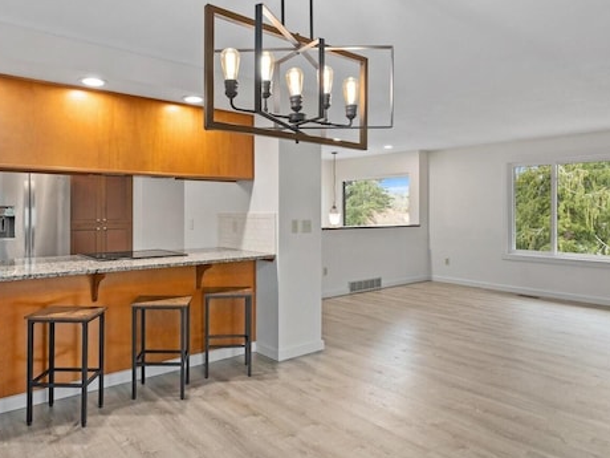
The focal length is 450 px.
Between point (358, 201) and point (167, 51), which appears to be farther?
point (358, 201)

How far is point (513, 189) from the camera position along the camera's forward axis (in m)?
7.24

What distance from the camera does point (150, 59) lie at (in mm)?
3007

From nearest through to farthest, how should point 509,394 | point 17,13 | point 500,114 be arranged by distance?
point 17,13 → point 509,394 → point 500,114

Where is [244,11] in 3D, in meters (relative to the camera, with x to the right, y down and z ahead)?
(-0.33, -1.20, 2.40)

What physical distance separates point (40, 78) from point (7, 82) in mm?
196

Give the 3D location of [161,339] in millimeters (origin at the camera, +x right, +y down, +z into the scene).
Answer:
(-1132, 858, 3470)

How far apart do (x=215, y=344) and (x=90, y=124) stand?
2.04m

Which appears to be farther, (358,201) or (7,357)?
(358,201)

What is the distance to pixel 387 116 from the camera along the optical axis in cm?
533

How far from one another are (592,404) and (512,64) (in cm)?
238

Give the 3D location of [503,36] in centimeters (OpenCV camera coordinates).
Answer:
(122, -120, 289)

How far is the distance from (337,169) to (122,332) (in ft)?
23.6

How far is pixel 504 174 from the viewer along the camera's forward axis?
7.25m

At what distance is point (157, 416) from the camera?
2751mm

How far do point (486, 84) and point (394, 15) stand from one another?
1.75 m

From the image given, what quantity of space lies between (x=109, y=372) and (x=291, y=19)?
2.68 meters

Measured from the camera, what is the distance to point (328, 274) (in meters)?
6.71

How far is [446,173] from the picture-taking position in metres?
8.02

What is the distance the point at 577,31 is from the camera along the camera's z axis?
283 cm

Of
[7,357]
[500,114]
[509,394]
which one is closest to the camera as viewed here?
[7,357]

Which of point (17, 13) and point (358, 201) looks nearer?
point (17, 13)

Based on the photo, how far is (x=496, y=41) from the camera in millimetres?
2990
